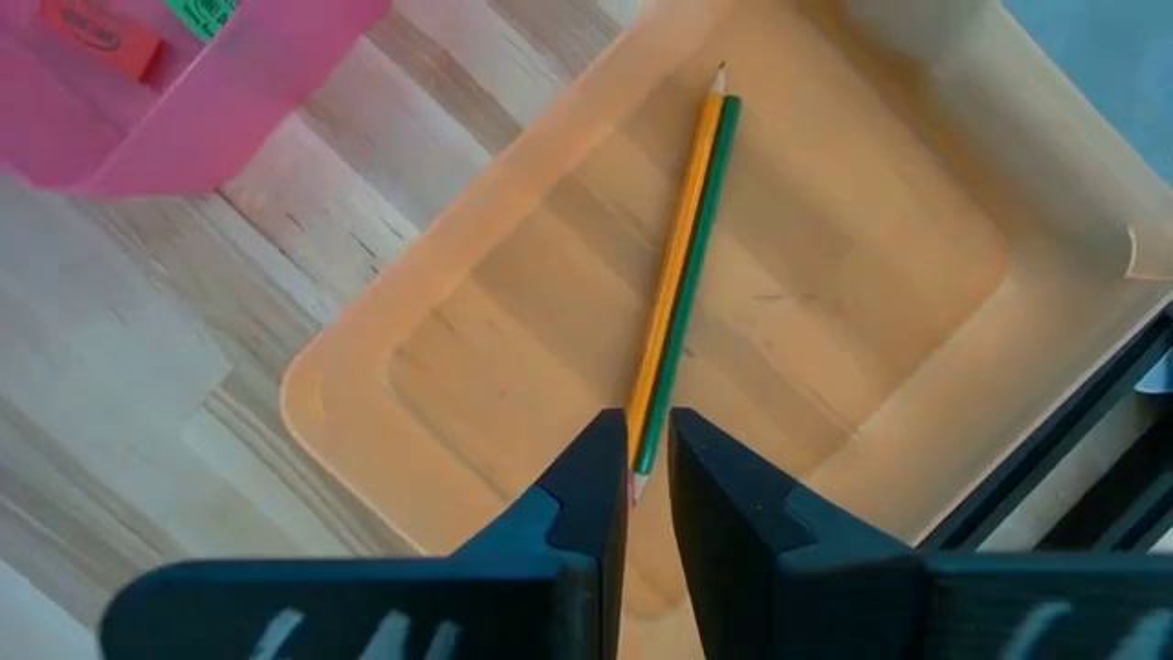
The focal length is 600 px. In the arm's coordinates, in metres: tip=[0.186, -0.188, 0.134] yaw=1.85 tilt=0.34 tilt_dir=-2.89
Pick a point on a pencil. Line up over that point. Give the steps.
Pencil: pixel (710, 109)
Where the gripper would land: (619, 370)
Error right in the picture ≈ 0.036 m
Error up in the picture ≈ 0.109 m
Picture right, in the arm's axes = (cos(yaw), sin(yaw)) = (cos(1.85), sin(1.85)) = (-0.276, 0.961)
Picture up, in the arm's axes = (-sin(yaw), cos(yaw)) = (-0.961, -0.276)
Move = error right × picture right + error up × picture up = 0.036 × (-0.276, 0.961) + 0.109 × (-0.961, -0.276) = (-0.115, 0.005) m
Goal = tip + move = (0.186, -0.188) + (-0.115, 0.005) = (0.071, -0.183) m
Distance to move = √((-0.115)² + 0.005²) = 0.115 m
Already lined up (within 0.02 m)? 0.115 ≥ 0.02, so no
